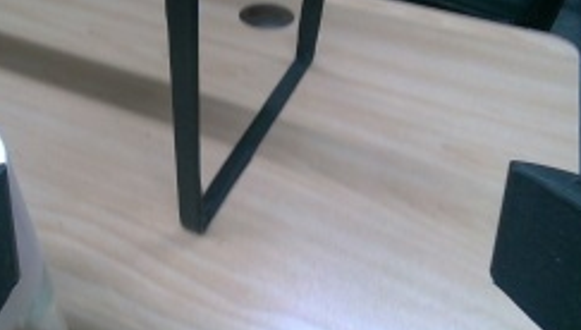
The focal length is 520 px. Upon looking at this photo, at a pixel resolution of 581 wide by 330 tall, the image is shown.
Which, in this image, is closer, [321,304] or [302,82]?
[321,304]

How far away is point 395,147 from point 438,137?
3.2 centimetres

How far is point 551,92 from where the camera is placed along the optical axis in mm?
399

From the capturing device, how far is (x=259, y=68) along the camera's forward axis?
1.252 feet

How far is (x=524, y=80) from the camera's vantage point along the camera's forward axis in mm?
408

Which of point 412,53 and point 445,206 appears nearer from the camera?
point 445,206

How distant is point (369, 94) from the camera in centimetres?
37.2

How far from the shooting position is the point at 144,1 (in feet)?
1.447

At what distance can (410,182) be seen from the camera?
31.2 cm

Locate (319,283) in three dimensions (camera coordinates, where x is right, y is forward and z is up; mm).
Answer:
(13, 252, -55)

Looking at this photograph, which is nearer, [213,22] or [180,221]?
[180,221]

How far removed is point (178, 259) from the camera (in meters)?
0.249

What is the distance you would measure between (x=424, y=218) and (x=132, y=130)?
177 mm

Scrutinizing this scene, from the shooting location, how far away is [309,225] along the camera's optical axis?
278mm

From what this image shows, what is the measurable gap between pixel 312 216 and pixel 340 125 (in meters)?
0.083

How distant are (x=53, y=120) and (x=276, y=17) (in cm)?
21.2

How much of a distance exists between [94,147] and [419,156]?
0.645 feet

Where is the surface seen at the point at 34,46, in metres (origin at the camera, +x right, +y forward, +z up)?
(-0.195, 0.370, 0.091)

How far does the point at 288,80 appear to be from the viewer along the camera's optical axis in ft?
1.221

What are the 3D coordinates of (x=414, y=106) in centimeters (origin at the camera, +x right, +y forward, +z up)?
(8.2, 36.8, 4.0)

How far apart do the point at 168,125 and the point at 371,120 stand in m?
0.132
